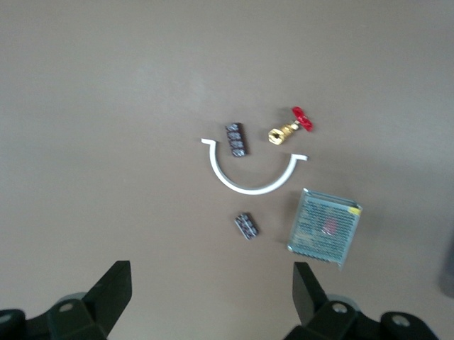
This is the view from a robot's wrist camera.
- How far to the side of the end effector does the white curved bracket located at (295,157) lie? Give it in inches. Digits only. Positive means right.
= 5.2
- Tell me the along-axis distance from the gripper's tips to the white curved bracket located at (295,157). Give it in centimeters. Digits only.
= 34.8
